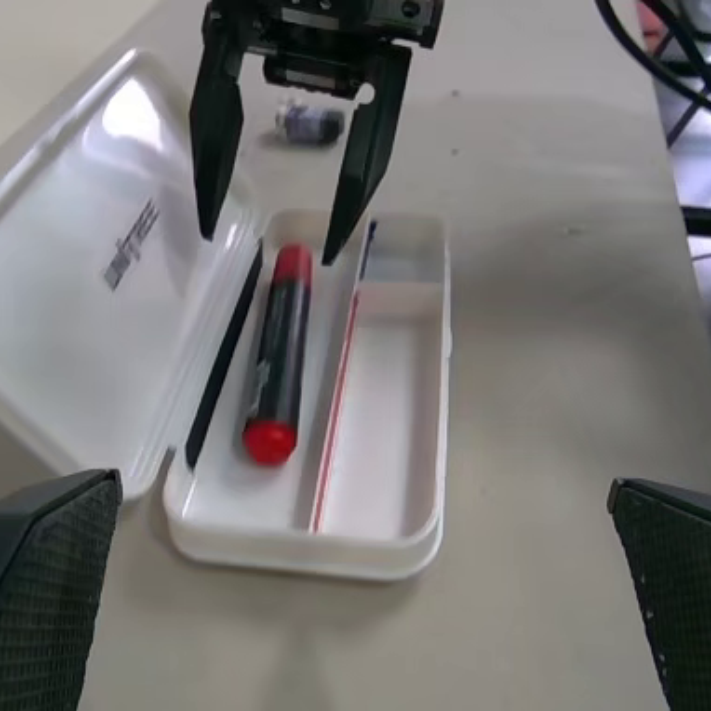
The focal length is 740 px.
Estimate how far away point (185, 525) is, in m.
0.23
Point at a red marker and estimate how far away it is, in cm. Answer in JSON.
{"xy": [272, 417], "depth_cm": 25.9}
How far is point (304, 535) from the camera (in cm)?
22.2
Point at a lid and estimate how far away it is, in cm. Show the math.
Location: (75, 306)
Edge pixels: (7, 175), (211, 363)
Size in the image = √((211 - 7)² + (363 - 175)²) = 277 px
Real size ≈ 10.0 cm
Depth = focal length × real size / size in the image = 740 × 10.0 / 277 = 26.7 cm
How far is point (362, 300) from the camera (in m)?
0.32
